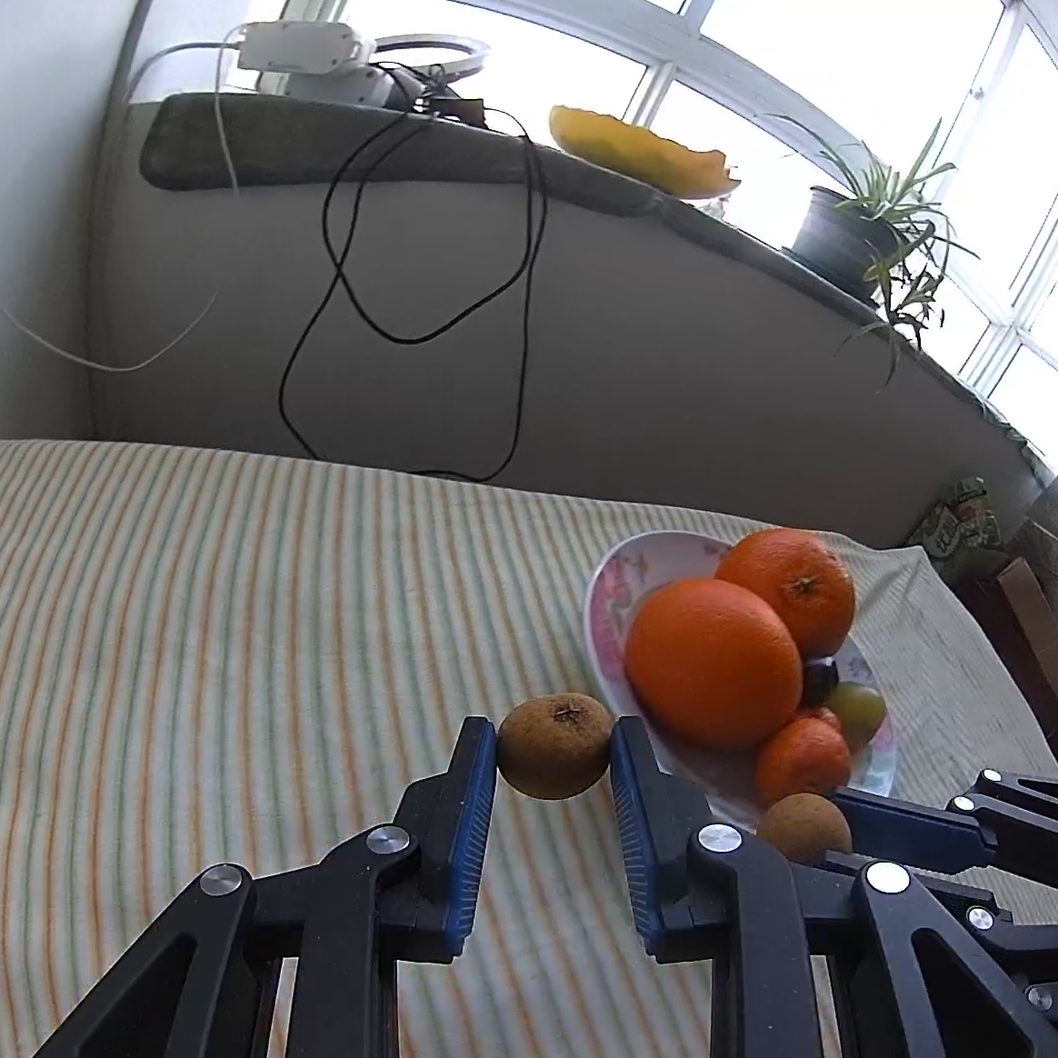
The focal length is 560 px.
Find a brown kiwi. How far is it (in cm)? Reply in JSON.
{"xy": [554, 745], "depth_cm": 11.3}
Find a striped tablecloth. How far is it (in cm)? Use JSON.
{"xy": [155, 642], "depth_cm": 17.4}
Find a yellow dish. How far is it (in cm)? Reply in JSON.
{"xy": [638, 150], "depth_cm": 37.5}
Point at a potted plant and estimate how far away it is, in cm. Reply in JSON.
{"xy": [874, 214], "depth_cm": 42.3}
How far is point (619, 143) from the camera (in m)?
0.379
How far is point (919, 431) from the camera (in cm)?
66.5
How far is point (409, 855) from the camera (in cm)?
7.4
